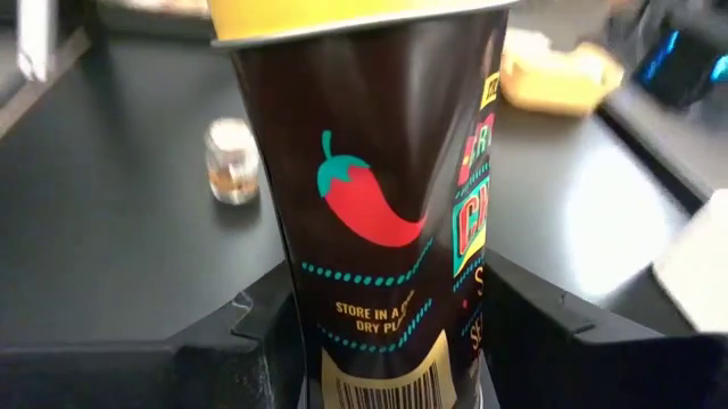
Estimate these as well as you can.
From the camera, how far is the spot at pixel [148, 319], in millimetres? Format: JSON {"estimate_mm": 236}
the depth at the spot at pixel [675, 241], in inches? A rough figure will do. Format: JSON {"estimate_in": 13}
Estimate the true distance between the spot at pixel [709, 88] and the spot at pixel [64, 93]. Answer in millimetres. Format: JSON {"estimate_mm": 3580}
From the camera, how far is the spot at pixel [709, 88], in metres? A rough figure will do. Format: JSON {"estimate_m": 2.57}
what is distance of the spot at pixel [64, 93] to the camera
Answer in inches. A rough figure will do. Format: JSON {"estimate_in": 15}
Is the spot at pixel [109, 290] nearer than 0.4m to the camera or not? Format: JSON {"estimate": true}
